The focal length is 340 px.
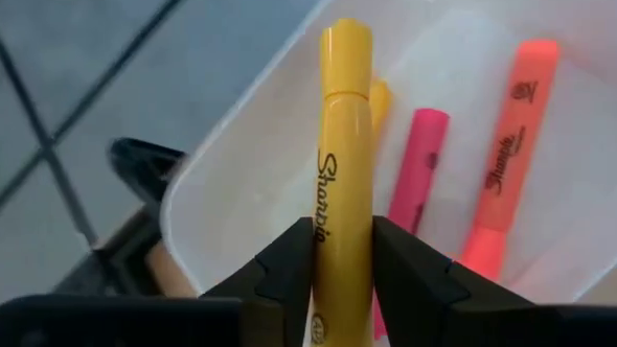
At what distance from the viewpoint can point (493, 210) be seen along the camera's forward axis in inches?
6.19

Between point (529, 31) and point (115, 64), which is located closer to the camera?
point (529, 31)

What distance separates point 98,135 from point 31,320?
1.454 m

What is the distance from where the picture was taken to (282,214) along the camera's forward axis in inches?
7.84

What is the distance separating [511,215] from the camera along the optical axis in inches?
6.21

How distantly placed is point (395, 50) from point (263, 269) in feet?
0.494

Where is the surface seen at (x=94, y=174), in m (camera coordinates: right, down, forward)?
(-0.795, 0.002, 1.251)

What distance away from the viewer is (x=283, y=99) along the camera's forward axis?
0.481 feet

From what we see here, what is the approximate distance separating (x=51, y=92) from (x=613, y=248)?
5.990ft

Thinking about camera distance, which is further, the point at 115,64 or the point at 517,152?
the point at 115,64

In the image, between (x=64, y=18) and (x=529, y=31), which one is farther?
(x=64, y=18)

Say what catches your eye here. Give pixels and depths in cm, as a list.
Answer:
- white bin (244, 121): 13.8 cm
- yellow highlighter (346, 121): 9.7 cm

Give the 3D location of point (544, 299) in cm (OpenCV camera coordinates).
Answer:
(11.3, 6.0, 16.0)

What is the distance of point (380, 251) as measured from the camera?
0.092 m

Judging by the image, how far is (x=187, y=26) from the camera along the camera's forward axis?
1148 millimetres

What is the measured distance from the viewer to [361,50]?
0.101 m

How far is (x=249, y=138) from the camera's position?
147mm

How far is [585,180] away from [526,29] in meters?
0.078
